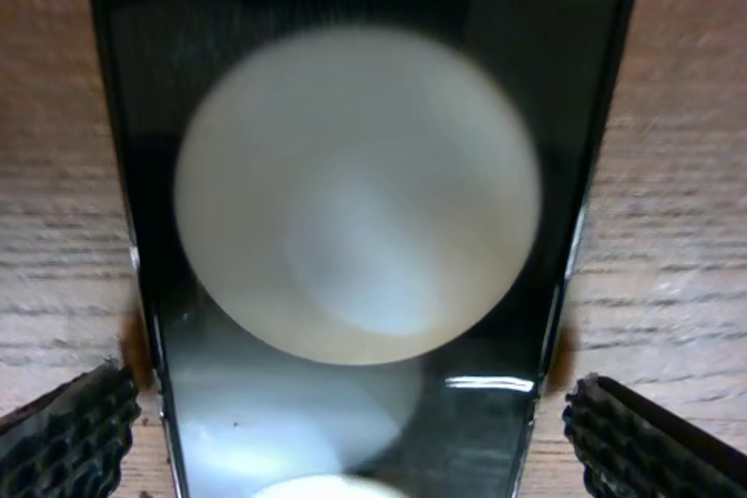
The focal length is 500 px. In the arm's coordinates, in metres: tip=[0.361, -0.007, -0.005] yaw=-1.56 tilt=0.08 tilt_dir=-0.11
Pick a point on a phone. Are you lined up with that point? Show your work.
Phone: at (415, 423)
Spot straight below the gripper: (358, 399)
Gap right in the picture: about 0.012 m
Gap up in the picture: about -0.006 m
Picture right, in the arm's axes = (cos(yaw), sin(yaw)) = (cos(-1.56), sin(-1.56)) = (0.011, -1.000)
Picture up, in the arm's axes = (-sin(yaw), cos(yaw)) = (1.000, 0.011)
Move = gap right * picture right + gap up * picture up = 0.012 * (0.011, -1.000) + (-0.006) * (1.000, 0.011) = (-0.006, -0.012) m
Goal = tip + move = (0.361, -0.007) + (-0.006, -0.012) = (0.355, -0.019) m
Distance to move = sqrt((-0.006)^2 + (-0.012)^2) = 0.013 m
Lined up (within 0.02 m)? 0.013 < 0.02, so yes
